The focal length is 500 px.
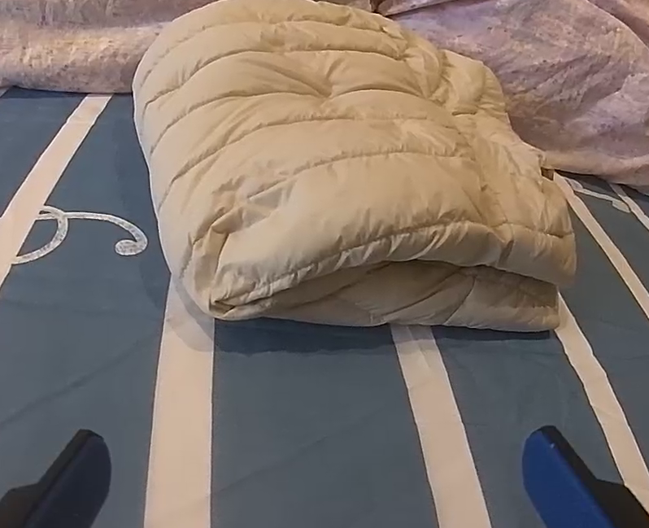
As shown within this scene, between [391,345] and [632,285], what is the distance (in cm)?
28.7

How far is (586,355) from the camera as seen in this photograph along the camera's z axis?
321 millimetres

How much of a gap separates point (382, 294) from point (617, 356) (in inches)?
8.03

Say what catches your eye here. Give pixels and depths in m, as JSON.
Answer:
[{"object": "blue-and-white striped bed", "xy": [305, 497], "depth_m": 0.204}]

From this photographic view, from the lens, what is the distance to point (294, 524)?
193 mm

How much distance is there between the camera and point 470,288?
0.292 metres

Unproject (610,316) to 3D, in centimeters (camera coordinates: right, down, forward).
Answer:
(23.8, 4.1, 36.7)

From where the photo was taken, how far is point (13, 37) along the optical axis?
411 mm

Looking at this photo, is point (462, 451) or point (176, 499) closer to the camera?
point (176, 499)

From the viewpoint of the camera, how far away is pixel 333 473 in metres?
0.217

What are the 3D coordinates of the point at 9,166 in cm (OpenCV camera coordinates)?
(-25.3, -8.3, 34.1)

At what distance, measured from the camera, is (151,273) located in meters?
0.289

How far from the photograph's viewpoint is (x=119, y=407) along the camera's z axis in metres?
0.216

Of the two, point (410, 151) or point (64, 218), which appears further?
point (64, 218)

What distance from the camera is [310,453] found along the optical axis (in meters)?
0.222

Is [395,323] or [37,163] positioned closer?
[395,323]

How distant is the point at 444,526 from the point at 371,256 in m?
0.134

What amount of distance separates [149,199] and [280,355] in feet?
0.528
